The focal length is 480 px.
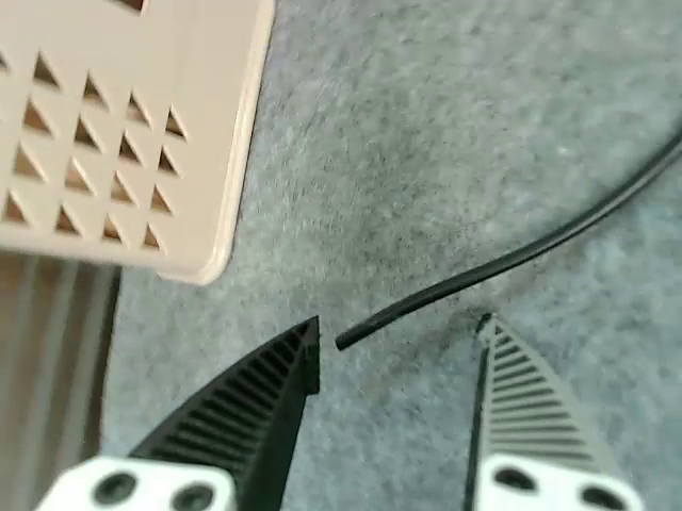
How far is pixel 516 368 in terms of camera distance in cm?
10.4

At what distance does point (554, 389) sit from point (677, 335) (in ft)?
0.129

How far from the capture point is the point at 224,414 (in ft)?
0.302

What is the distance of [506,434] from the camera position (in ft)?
0.279

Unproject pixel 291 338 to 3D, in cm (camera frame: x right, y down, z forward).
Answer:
(-1.2, 2.1, 12.2)

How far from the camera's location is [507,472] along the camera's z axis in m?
0.075

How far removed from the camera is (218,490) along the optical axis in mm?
72

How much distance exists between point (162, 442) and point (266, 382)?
1.02 inches

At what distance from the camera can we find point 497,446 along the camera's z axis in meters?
0.082

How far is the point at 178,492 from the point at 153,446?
0.013m

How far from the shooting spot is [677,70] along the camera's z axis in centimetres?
12.2

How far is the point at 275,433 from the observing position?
0.095m

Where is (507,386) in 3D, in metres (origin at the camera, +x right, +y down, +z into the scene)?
(0.034, 0.027, 0.098)

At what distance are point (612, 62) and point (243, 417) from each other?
5.23 inches

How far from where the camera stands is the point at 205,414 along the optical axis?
0.298ft

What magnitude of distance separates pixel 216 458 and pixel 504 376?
0.060m

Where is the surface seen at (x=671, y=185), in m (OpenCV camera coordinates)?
(0.080, -0.017, 0.117)
